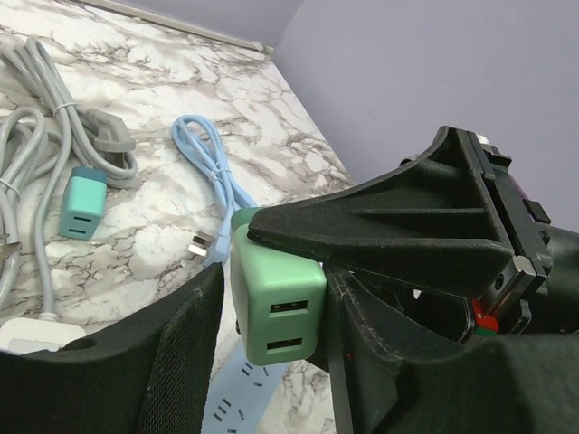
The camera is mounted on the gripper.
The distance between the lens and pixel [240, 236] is 14 cm.
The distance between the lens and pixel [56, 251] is 31 cm.
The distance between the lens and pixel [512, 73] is 54 cm.
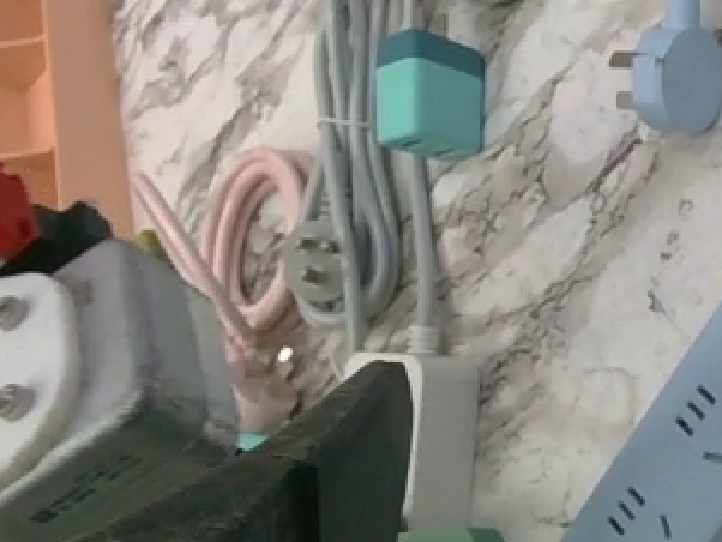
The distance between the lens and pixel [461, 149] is 44 cm.
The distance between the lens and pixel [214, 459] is 19 cm.
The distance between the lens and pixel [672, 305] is 36 cm.
